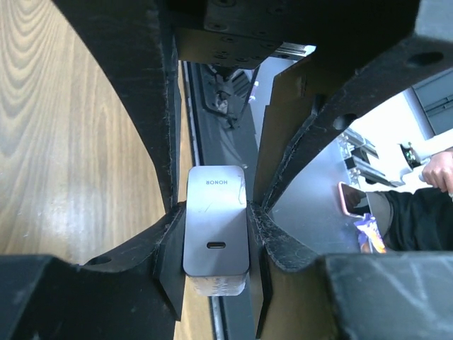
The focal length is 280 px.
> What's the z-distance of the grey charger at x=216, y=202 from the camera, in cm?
13.4 centimeters
